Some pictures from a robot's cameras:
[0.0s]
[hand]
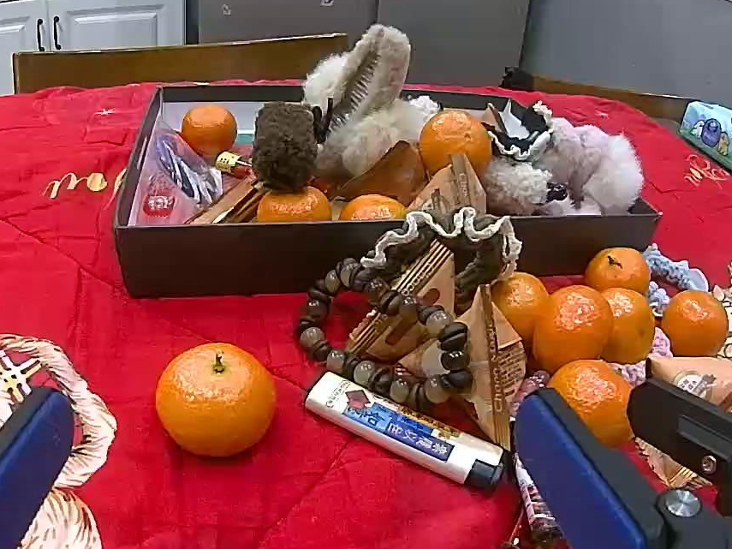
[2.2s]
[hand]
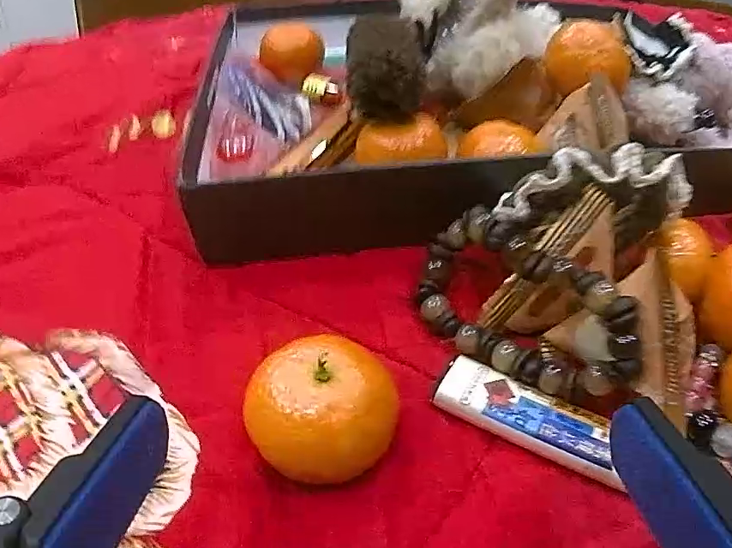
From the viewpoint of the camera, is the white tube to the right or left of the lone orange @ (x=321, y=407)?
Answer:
Right.
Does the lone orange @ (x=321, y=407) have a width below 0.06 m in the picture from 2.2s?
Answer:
Yes.
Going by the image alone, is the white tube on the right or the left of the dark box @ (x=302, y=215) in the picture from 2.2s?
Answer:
Right.
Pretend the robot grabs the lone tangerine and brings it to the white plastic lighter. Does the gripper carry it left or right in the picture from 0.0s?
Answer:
Right.
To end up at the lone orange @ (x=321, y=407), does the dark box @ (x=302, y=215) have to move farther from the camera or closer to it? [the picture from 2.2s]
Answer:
Closer.
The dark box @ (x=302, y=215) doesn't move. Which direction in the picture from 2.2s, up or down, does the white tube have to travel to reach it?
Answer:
Up.
